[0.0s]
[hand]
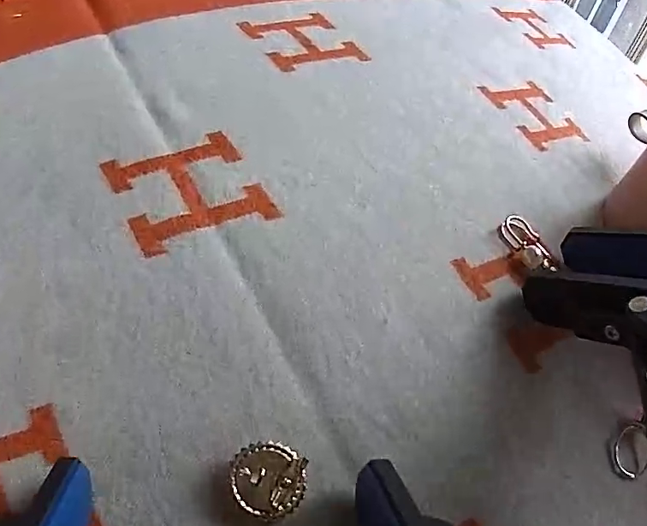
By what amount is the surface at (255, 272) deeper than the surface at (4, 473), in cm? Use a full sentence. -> Along the optical axis, the surface at (255, 272) lies beyond the surface at (4, 473) by 4.8 cm.
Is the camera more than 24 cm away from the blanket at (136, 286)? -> no
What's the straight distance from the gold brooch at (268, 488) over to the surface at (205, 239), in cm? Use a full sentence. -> Measured in 3D, the distance from the gold brooch at (268, 488) to the surface at (205, 239) is 7.6 cm.
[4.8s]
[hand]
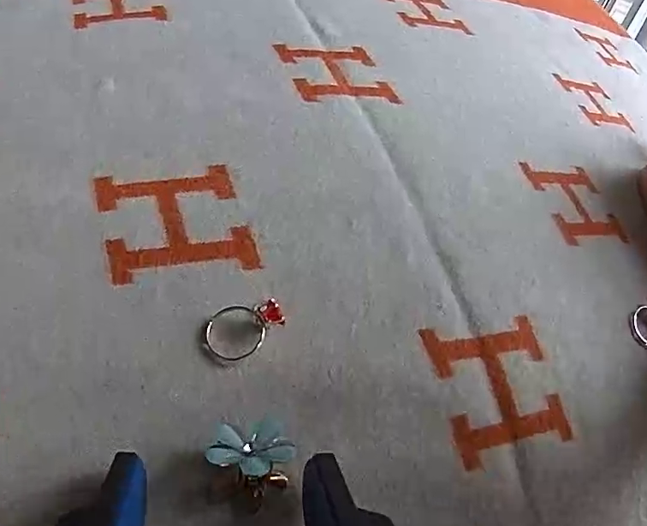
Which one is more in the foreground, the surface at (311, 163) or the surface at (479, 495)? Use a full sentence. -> Of the surface at (479, 495) and the surface at (311, 163), the one nearer the lens is the surface at (479, 495).
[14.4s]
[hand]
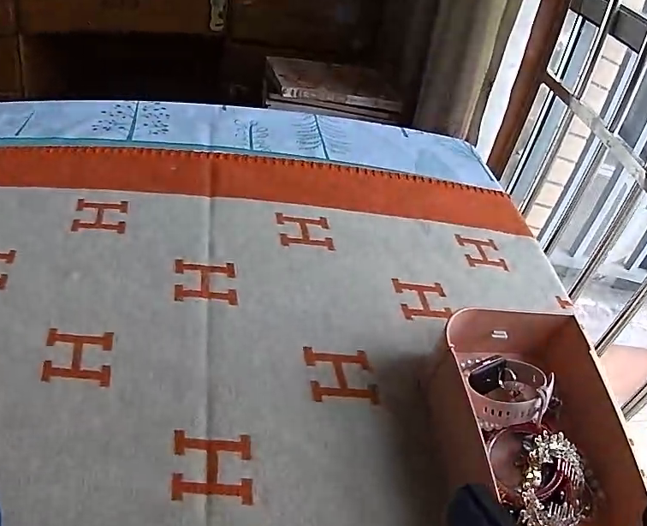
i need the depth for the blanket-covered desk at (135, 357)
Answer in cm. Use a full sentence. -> Relative to the camera, the blanket-covered desk at (135, 357) sits at a depth of 31.9 cm.
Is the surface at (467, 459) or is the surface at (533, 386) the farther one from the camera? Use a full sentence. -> In this photo, of the surface at (467, 459) and the surface at (533, 386), the more distant one is the surface at (533, 386).
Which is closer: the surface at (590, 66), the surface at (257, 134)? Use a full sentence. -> Depth-wise, of the surface at (590, 66) and the surface at (257, 134), the nearer is the surface at (257, 134).
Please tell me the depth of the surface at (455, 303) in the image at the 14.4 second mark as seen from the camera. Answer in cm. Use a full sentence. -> The range from the camera to the surface at (455, 303) in the image at the 14.4 second mark is 43.2 cm.
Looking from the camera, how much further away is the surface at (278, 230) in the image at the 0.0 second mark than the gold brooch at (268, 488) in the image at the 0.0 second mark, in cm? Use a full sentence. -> The camera's distance to the surface at (278, 230) in the image at the 0.0 second mark is greater than its distance to the gold brooch at (268, 488) in the image at the 0.0 second mark by 4.8 cm.
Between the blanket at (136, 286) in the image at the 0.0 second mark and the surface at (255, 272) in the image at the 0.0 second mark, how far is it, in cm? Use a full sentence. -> The distance of the surface at (255, 272) in the image at the 0.0 second mark from the blanket at (136, 286) in the image at the 0.0 second mark is about 3.5 cm.
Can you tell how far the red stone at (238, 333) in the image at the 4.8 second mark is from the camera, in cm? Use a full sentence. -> The red stone at (238, 333) in the image at the 4.8 second mark is at a depth of 14.5 cm.
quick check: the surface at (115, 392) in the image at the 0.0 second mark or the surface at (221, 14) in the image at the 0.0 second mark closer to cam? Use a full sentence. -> Of the surface at (115, 392) in the image at the 0.0 second mark and the surface at (221, 14) in the image at the 0.0 second mark, the lower depth value goes to the surface at (115, 392) in the image at the 0.0 second mark.
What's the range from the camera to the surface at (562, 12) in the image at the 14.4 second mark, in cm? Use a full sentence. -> In camera coordinates, the surface at (562, 12) in the image at the 14.4 second mark has a depth of 86.5 cm.
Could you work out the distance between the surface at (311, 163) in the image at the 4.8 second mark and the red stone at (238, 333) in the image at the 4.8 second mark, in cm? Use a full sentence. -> The surface at (311, 163) in the image at the 4.8 second mark and the red stone at (238, 333) in the image at the 4.8 second mark sit about 7.4 cm from each other.
